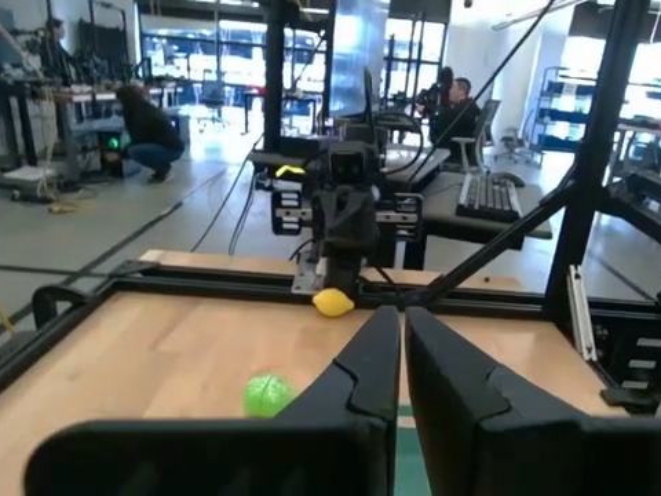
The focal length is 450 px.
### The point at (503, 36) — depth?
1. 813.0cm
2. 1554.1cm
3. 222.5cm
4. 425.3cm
4

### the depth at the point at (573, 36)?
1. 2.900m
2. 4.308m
2

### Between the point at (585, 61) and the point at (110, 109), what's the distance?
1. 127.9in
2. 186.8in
2

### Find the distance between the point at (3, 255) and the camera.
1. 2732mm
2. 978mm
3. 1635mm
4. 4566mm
1

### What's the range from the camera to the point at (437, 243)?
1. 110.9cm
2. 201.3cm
1

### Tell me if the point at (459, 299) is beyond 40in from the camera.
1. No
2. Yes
1

